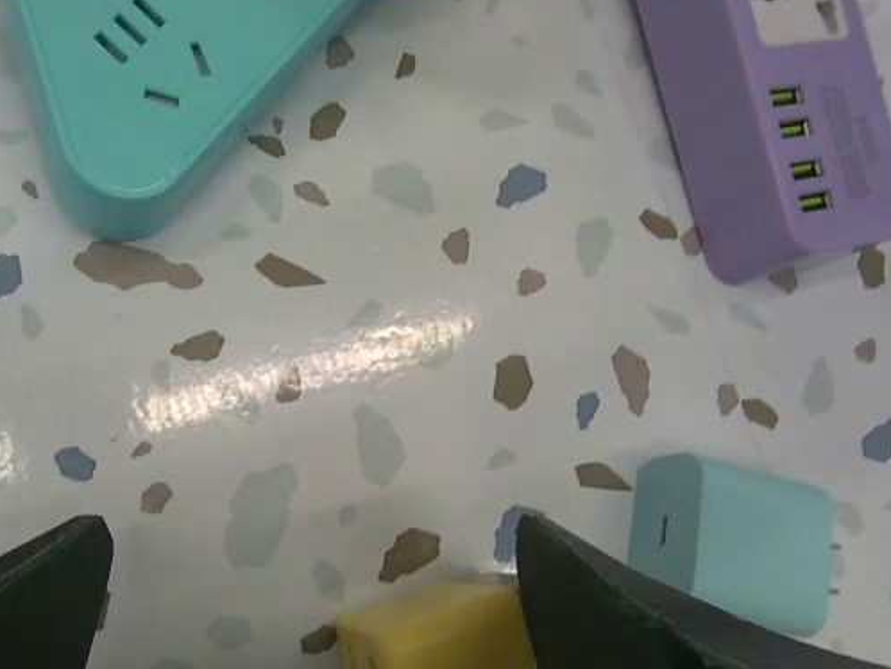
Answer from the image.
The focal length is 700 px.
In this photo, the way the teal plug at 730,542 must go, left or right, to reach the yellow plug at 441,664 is left.
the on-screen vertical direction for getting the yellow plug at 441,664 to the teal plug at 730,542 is up
